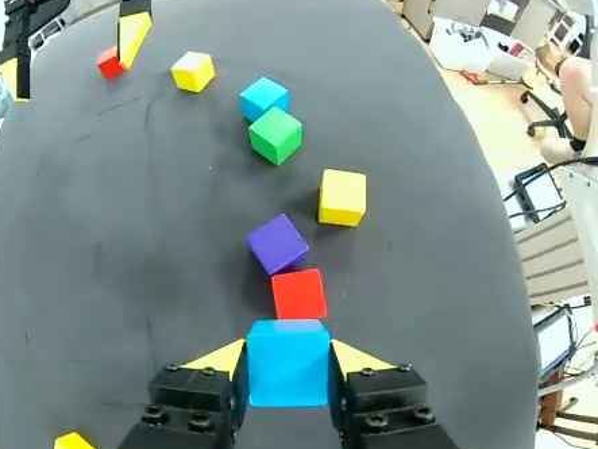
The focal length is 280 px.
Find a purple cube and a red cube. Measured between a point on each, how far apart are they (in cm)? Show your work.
Purple cube: pixel (277, 244), depth ≈ 18.0 cm
Red cube: pixel (299, 295), depth ≈ 17.0 cm
Gap in the image plane ≈ 3.4 cm
Depth gap = 18.0 − 17.0 = 1.0 cm
Total distance = √(gap in the image plane² + depth gap²) = √(3.4² + 1.0²) = 3.5 cm
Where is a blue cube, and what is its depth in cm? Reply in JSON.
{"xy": [288, 361], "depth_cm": 9.8}
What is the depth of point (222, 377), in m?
0.073
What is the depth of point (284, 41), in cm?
28.5
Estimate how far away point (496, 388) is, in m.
0.171
